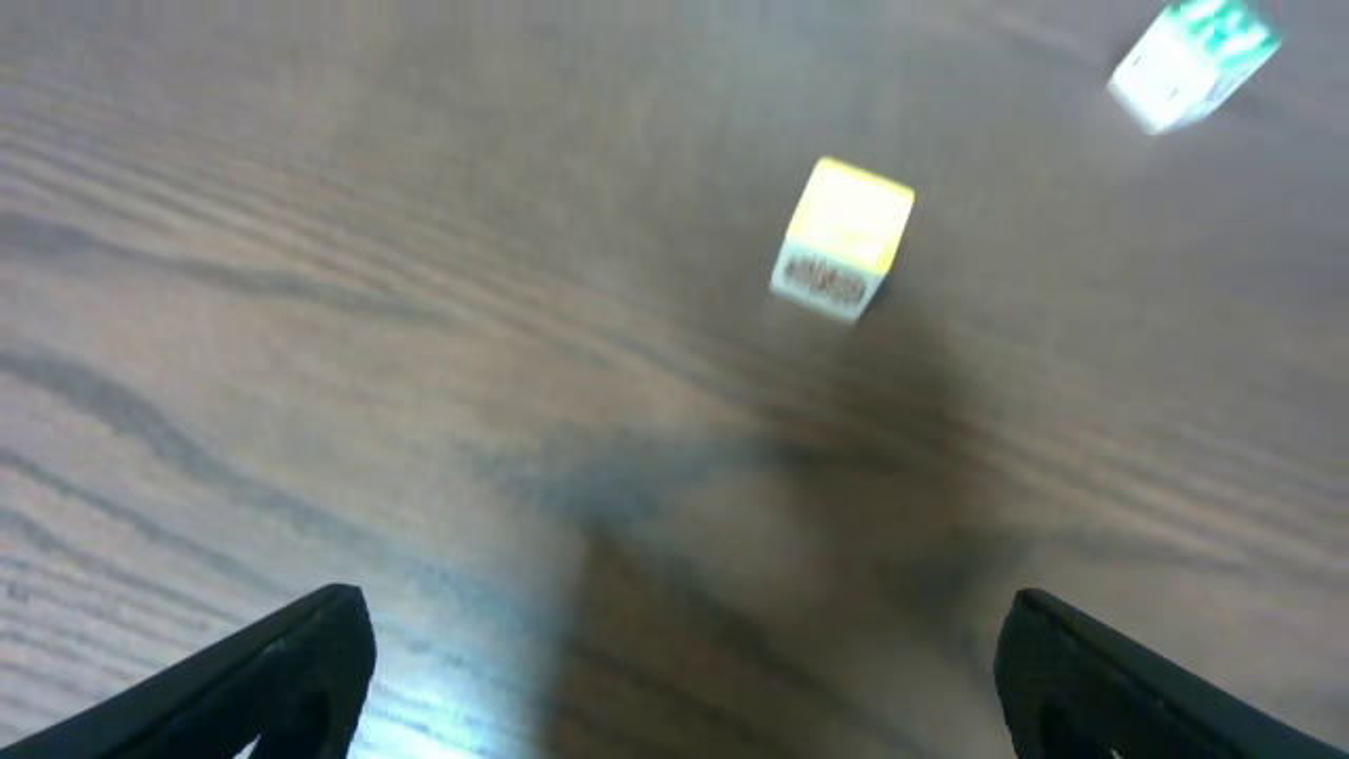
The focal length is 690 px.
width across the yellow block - 0.029 meters
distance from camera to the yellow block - 0.192 meters
